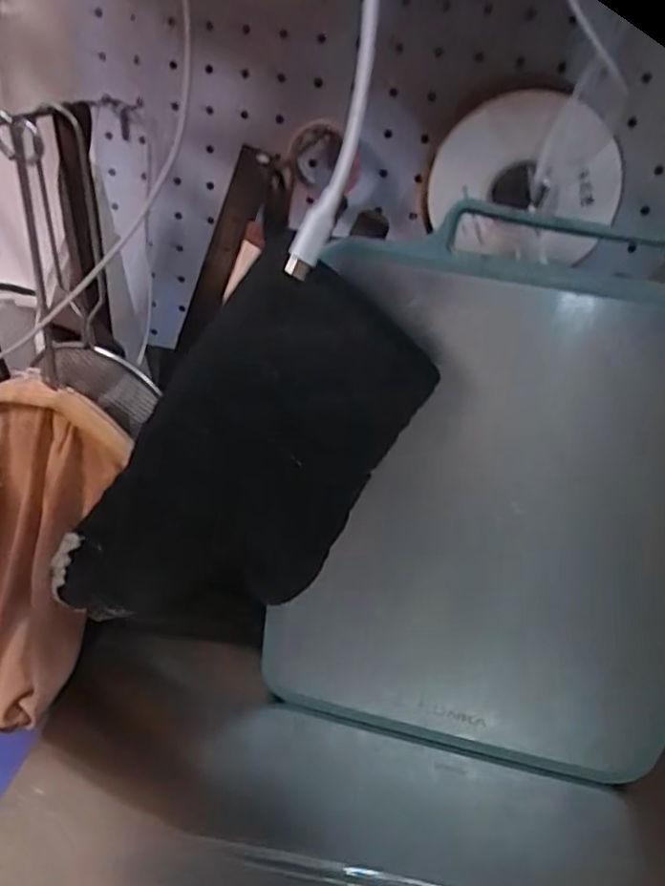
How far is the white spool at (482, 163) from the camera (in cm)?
35.8
